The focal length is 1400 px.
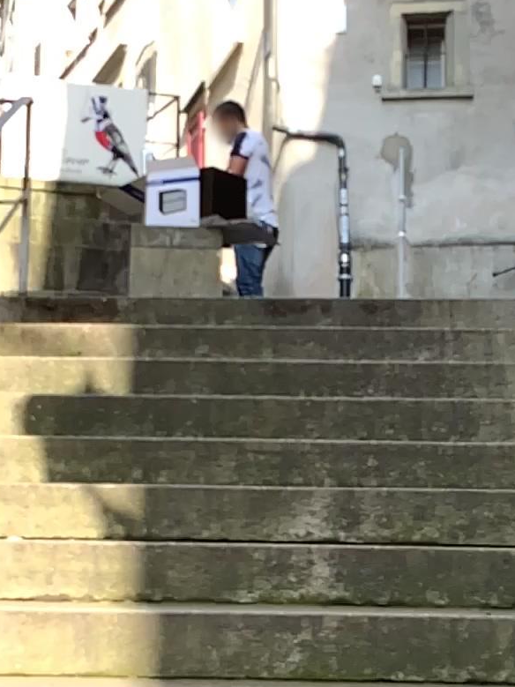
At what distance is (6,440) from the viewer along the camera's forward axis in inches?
180

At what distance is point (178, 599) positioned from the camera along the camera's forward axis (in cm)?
358

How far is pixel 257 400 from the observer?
16.1ft

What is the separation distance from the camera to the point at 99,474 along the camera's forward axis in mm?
4326

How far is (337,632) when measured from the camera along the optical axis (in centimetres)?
343
